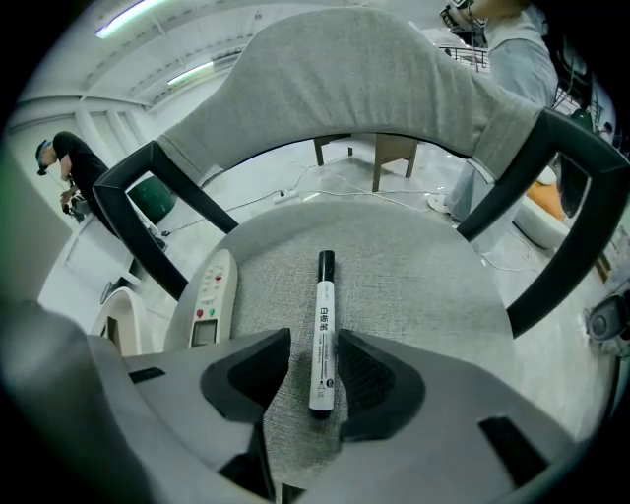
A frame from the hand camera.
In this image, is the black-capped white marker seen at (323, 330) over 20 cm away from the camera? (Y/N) N
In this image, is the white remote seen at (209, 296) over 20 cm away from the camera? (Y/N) N
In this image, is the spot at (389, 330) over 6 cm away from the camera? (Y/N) Y
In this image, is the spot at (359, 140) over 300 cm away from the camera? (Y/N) N
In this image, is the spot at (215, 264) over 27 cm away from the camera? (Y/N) N
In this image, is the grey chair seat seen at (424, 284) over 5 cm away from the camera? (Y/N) Y
